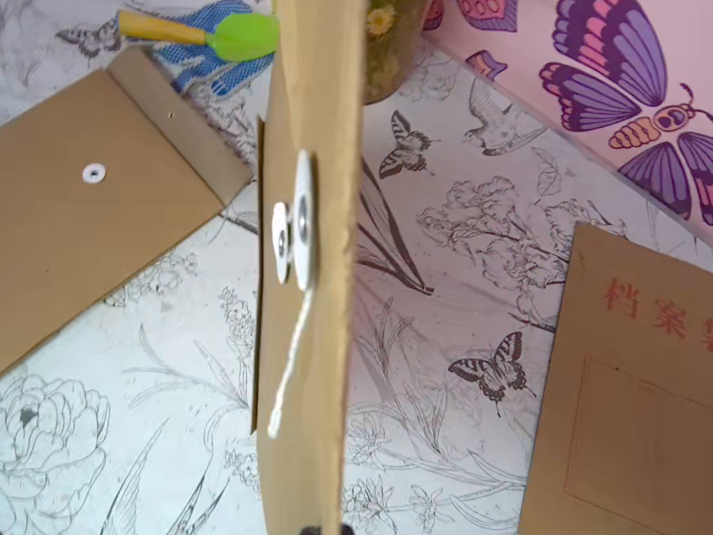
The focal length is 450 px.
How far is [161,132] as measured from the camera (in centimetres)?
52.4

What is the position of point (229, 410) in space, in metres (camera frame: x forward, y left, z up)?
(0.426, 0.125, -0.131)

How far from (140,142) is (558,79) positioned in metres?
0.511

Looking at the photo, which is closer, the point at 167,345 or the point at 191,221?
the point at 167,345

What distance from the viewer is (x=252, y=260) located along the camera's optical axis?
0.488 metres

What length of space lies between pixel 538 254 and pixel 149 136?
18.40 inches

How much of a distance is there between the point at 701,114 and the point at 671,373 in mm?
260

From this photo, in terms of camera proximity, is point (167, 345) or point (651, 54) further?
point (651, 54)

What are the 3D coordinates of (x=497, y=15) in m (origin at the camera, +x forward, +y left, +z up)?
(0.590, -0.169, 0.287)

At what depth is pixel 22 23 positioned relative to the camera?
0.564 m

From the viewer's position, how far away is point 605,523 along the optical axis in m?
0.434

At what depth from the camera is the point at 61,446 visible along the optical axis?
1.286ft

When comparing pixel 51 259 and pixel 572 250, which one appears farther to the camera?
pixel 572 250

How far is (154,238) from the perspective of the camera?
1.554 ft

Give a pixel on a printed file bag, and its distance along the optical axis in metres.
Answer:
(667, 433), 0.475 metres

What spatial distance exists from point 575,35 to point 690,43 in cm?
11.0

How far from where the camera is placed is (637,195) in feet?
1.926

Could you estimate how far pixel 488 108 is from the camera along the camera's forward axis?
607mm
